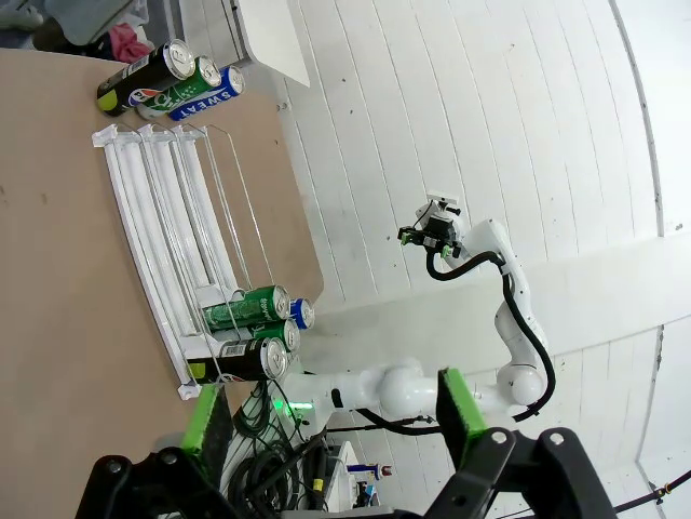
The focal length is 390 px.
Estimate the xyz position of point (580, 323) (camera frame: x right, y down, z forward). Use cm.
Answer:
(134.0, 34.0, 192.7)

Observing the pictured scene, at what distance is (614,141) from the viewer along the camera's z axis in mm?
1656

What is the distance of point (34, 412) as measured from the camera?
27.5 centimetres

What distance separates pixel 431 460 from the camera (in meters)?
2.351

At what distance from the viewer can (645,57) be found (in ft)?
4.744

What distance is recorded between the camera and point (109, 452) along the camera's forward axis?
353mm

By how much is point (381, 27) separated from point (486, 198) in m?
1.035

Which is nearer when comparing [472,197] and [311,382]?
[311,382]

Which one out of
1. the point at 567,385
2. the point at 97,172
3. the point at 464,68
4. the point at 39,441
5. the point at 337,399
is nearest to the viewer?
the point at 39,441

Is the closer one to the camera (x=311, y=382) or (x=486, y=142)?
(x=311, y=382)

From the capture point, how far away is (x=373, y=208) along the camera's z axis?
6.716ft

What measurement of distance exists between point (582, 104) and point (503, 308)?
1.423 m

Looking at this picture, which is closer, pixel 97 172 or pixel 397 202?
pixel 97 172

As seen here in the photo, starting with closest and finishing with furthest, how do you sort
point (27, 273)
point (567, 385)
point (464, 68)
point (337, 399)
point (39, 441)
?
point (39, 441) → point (27, 273) → point (337, 399) → point (464, 68) → point (567, 385)

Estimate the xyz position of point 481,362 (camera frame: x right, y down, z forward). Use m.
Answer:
(0.789, 0.569, 2.117)

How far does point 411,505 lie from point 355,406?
209.1cm

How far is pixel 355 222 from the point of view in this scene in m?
2.087

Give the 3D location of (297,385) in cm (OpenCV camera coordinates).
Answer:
(-13.3, 34.8, 108.2)

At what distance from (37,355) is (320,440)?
104.2 cm

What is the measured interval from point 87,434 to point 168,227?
12.34 inches

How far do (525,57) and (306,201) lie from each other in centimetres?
140.4

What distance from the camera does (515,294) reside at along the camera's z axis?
0.905m

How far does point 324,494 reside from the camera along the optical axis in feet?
3.578
